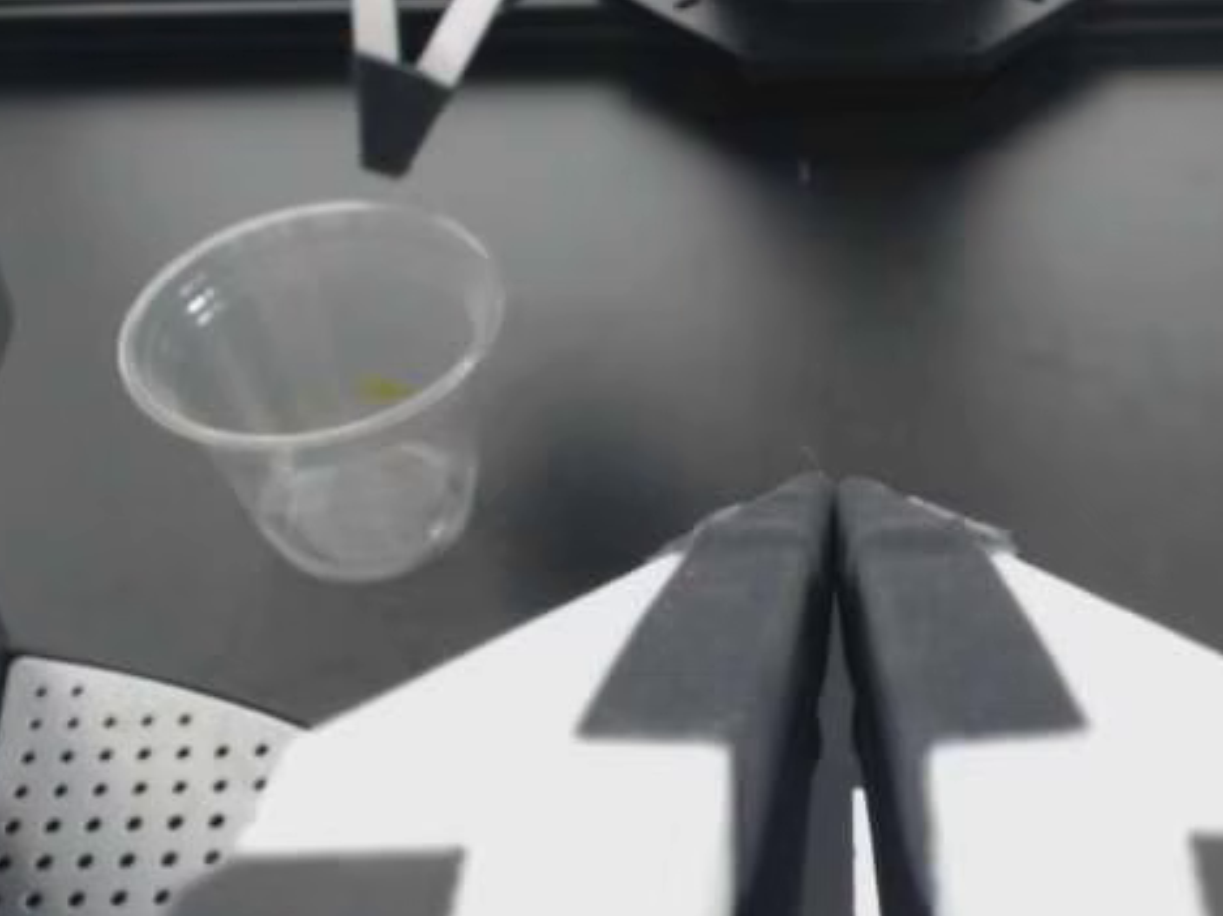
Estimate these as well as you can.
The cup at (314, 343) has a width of 9.6 cm.
